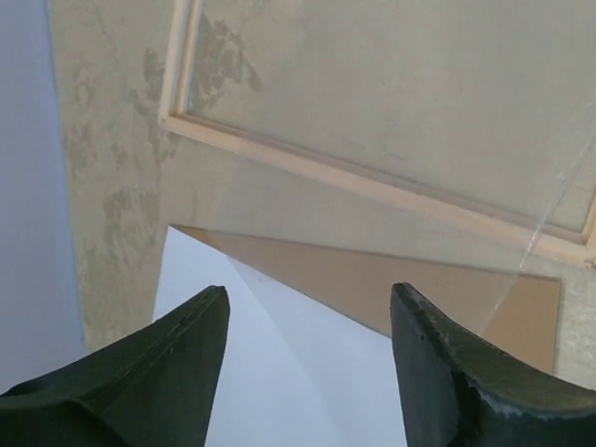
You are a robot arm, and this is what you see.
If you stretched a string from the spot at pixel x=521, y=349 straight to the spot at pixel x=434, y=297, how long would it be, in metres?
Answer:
0.08
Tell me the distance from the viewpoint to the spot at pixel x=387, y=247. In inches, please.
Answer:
16
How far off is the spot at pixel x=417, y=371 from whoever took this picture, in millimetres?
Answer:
108
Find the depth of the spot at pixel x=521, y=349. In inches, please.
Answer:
14
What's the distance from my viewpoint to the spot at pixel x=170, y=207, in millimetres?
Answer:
550
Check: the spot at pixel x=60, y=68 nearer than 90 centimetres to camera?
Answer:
yep
